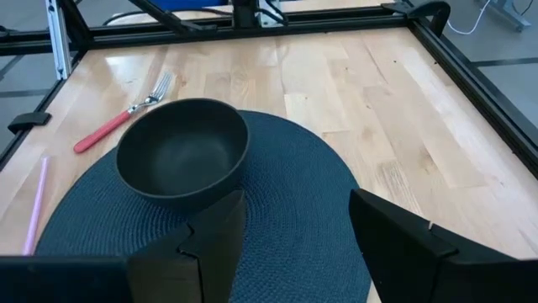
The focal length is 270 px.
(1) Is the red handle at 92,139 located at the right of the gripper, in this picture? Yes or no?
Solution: No
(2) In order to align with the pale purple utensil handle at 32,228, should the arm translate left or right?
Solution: Left
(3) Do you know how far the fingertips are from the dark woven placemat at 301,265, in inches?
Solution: About 8 inches
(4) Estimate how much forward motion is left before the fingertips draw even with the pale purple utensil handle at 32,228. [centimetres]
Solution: About 17 centimetres
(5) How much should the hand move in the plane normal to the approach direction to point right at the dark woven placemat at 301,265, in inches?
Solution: Right by 1 inch, down by 6 inches
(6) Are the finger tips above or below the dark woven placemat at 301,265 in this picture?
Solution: Above
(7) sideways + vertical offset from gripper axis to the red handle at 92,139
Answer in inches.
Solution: Left by 11 inches, down by 3 inches
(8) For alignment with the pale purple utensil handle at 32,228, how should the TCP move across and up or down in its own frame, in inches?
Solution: Left by 12 inches, down by 6 inches
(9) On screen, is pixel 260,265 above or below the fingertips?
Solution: Below
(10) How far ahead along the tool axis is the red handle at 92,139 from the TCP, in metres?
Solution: About 0.30 metres
